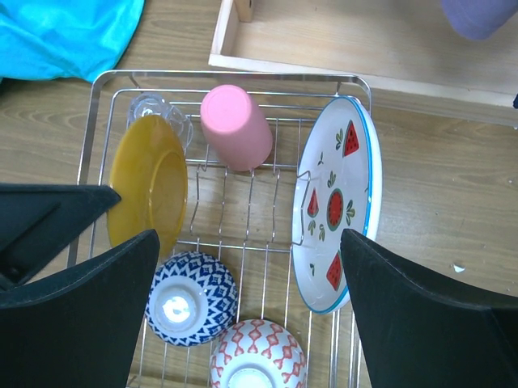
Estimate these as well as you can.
(1) How far and in which direction is the matte pink cup from the gripper's fingertips? Give it as x, y, z in centimeters using camera axes x right, y down, z forward.
Solution: (-1.9, -8.8, 15.9)
